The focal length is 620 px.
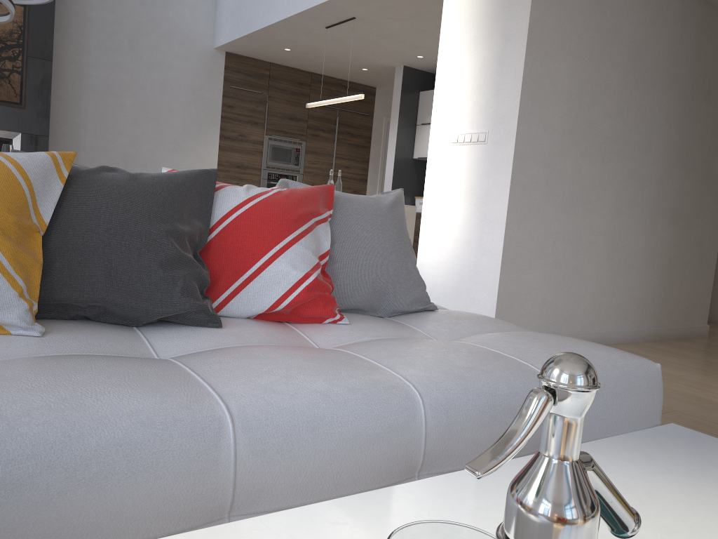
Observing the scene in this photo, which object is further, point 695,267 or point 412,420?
point 695,267

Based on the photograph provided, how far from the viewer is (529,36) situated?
3.51m

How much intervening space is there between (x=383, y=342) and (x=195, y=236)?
561 mm

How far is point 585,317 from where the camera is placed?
4161 millimetres

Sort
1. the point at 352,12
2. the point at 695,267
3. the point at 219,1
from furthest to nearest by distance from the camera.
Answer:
the point at 219,1
the point at 352,12
the point at 695,267

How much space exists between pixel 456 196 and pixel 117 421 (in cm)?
323

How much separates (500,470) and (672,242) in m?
4.46

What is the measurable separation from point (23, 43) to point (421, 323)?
18.8 feet

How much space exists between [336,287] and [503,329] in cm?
56

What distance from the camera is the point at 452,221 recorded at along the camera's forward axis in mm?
3960

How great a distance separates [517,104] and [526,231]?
2.43 ft

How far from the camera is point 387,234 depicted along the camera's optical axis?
2.04m

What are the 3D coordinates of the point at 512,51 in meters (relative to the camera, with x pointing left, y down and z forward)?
(-0.88, -1.26, 3.59)

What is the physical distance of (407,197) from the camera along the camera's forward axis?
298 inches

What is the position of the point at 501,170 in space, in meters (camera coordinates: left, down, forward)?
(-0.83, -0.58, 3.63)

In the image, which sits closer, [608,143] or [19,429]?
[19,429]

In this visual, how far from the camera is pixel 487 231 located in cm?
371

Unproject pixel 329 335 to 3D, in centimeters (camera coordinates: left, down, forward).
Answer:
(8, 18, 167)

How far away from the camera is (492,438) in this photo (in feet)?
4.47

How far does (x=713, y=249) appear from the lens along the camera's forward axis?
16.5 ft

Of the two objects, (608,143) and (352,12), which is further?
(352,12)

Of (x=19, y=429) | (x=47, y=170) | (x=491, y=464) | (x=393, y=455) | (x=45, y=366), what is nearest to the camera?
(x=491, y=464)

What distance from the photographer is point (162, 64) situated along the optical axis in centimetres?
703
